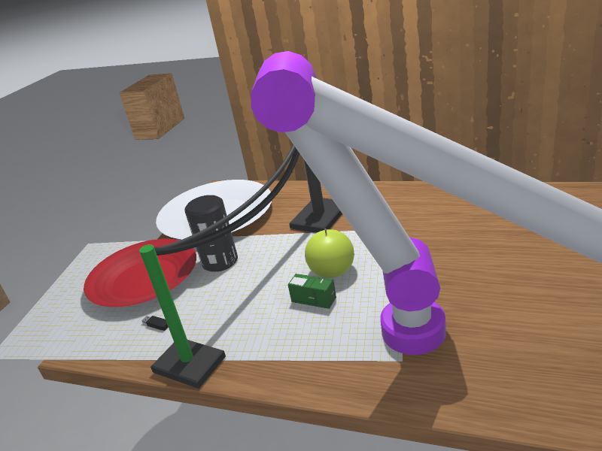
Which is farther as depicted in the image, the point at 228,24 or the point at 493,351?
the point at 228,24

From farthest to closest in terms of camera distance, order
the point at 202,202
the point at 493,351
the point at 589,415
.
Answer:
the point at 202,202 > the point at 493,351 > the point at 589,415

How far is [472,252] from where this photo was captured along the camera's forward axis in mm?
884

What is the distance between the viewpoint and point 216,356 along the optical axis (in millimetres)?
750

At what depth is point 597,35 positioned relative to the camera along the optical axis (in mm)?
1049

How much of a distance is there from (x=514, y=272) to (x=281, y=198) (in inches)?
19.81

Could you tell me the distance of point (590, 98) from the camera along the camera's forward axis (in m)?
1.112

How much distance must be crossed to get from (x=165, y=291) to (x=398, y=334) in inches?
11.92

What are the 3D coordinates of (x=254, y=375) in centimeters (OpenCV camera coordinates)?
(-6.2, 20.1, 73.0)

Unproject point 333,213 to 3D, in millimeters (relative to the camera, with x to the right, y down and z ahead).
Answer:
(62, -22, 1029)

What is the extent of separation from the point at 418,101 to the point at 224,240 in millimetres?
583

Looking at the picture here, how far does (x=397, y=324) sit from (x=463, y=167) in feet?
0.852

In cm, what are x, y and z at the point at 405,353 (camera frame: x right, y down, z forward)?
(13.7, 16.8, 71.2)

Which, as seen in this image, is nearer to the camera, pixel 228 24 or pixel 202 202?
pixel 202 202

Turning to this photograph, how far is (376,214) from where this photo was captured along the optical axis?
2.050 feet

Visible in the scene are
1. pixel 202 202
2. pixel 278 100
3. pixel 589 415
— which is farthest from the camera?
pixel 202 202

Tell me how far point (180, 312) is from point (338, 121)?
1.527ft

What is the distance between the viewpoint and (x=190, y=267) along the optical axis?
3.099ft

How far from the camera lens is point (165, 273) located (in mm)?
966

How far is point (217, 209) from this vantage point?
89.8cm

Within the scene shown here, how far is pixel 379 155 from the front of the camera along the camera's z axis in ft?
1.828

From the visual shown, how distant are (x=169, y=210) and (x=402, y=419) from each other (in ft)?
2.285

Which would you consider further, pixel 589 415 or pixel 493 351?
pixel 493 351
